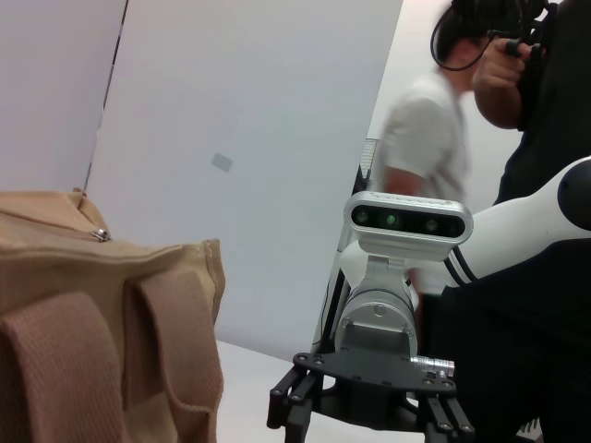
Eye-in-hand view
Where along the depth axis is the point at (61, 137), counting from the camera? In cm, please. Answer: It's about 79.1cm away.
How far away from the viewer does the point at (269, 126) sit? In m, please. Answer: 0.848m, roughly.
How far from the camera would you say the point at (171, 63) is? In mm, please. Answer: I'd estimate 873mm.
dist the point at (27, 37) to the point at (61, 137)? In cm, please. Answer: They're about 15.7cm apart.
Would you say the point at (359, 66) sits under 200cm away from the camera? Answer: Yes
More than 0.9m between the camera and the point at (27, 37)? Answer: No
